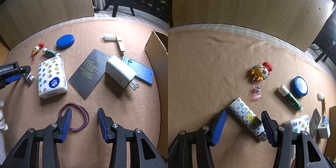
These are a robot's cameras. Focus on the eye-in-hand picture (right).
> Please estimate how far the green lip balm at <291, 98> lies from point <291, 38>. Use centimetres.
~22.2 cm
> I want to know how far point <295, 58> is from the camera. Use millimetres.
About 224 mm.
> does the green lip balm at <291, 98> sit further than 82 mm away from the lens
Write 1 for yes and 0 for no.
1
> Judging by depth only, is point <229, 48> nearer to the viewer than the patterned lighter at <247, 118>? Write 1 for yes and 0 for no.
0
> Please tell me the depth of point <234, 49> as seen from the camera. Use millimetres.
About 170 mm from the camera.
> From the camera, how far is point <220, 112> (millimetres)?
Close to 106 mm.
